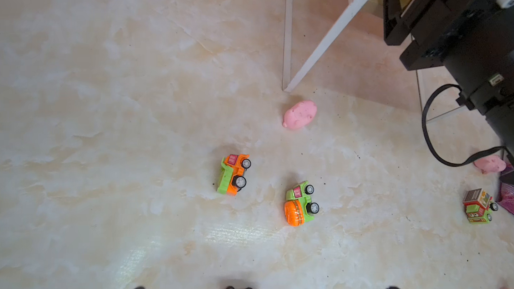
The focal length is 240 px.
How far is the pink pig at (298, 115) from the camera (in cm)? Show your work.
Actual size ≈ 5.3 cm
Opposite edges: (282, 125), (316, 105)
Size in pixels = √((316 − 282)² + (125 − 105)²) = 39 px
Depth = focal length × actual size / size in pixels = 240 × 5.3 / 39 = 32.6 cm
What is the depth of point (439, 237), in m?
0.40
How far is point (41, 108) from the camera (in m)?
0.25
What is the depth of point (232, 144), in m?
0.31
